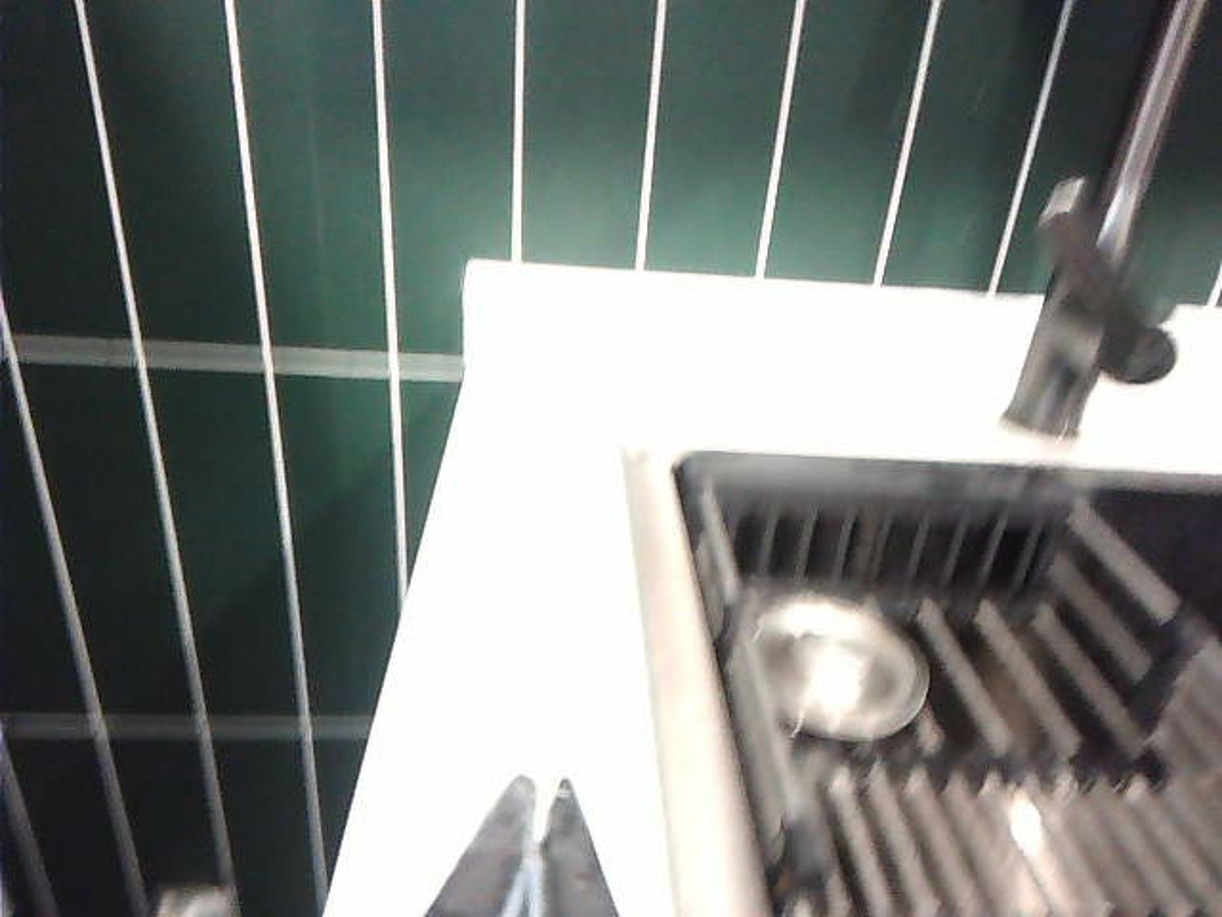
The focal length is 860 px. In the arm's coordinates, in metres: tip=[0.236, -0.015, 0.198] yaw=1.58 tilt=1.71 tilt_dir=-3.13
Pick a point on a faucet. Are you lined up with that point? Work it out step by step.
Faucet: at (1093, 329)
Spot straight below the gripper: below the image
Offset right in the image ≈ 0.239 m
Offset up in the image ≈ 0.357 m
Image right, in the arm's axes = (cos(yaw), sin(yaw)) = (cos(1.58), sin(1.58)) = (-0.009, 1.000)
Image up, in the arm's axes = (-sin(yaw), cos(yaw)) = (-1.000, -0.009)
Move = offset right * image right + offset up * image up = 0.239 * (-0.009, 1.000) + 0.357 * (-1.000, -0.009) = (-0.359, 0.236) m
Goal = tip + move = (0.236, -0.015) + (-0.359, 0.236) = (-0.123, 0.221) m
Length of the move = sqrt((-0.359)^2 + 0.236^2) = 0.430 m
Lined up (within 0.02 m)? 0.430 >= 0.02, so no
